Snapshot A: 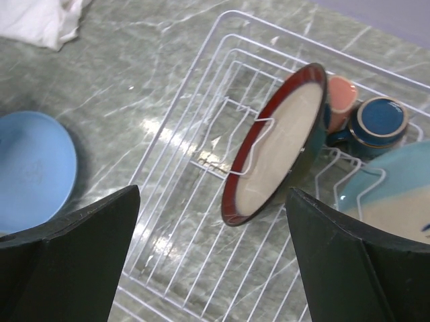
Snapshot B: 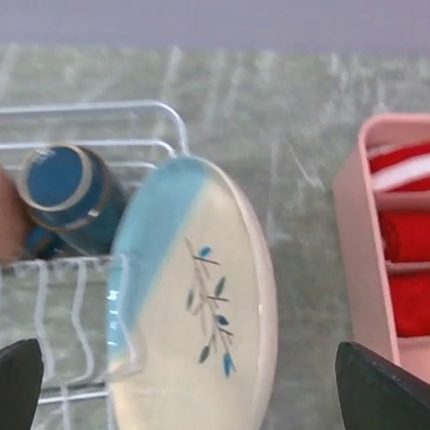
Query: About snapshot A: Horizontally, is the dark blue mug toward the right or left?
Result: Right.
